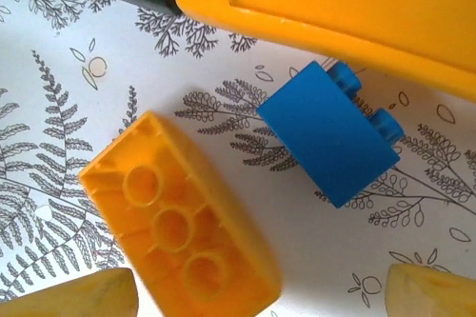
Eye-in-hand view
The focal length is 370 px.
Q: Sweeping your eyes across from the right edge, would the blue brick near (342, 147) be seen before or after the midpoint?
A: before
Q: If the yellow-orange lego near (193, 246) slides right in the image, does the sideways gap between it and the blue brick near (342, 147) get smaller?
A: yes
